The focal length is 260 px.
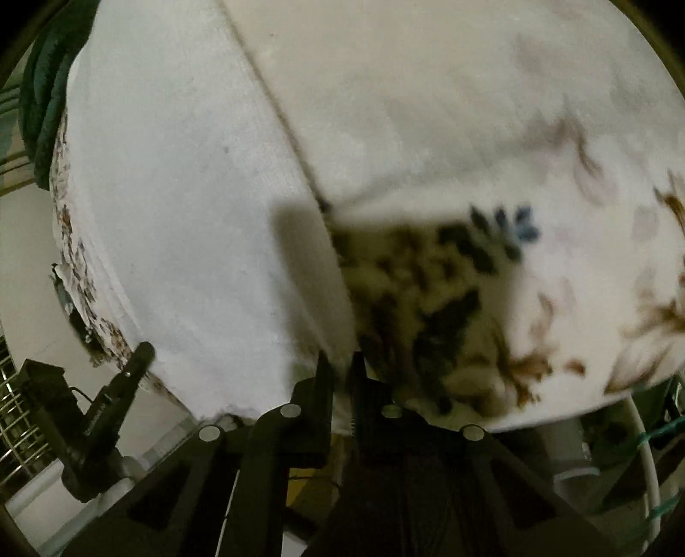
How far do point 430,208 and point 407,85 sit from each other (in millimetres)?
46

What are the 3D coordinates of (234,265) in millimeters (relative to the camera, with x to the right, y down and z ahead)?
(-54, -13, 126)

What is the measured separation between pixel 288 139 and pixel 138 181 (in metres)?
0.132

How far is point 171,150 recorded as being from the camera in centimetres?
10.8

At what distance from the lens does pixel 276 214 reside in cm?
10.2

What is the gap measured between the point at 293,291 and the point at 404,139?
0.257ft

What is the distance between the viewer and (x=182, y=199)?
121 millimetres

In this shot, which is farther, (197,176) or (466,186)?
(197,176)

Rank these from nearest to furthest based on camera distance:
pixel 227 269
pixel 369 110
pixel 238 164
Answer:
pixel 369 110 < pixel 238 164 < pixel 227 269

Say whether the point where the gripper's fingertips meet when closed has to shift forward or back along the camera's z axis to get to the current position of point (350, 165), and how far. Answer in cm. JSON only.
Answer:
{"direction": "back", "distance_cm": 3.9}

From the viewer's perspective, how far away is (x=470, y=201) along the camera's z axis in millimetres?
81

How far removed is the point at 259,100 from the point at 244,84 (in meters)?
0.013

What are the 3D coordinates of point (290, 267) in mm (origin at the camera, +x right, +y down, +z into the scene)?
(-21, -9, 111)

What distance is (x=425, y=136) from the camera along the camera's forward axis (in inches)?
2.94

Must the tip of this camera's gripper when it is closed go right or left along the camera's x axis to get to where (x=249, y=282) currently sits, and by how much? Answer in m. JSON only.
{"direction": "left", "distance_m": 0.047}

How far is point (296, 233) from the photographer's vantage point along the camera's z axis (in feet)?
0.338

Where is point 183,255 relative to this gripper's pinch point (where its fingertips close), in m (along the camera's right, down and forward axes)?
(-0.100, -0.058, 0.013)

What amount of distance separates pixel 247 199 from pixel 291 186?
0.024 metres

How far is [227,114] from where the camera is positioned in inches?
3.45

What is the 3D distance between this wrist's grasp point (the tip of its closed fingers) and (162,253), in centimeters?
14.2

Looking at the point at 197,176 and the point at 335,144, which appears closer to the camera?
the point at 335,144

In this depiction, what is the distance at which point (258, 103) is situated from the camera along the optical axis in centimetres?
8.2

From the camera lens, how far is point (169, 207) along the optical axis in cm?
13.0

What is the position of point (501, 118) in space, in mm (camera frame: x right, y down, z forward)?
(54, -56, 60)

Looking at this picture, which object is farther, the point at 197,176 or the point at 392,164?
the point at 197,176

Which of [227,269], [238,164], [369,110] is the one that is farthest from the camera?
[227,269]

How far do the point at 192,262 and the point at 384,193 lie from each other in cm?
11.9
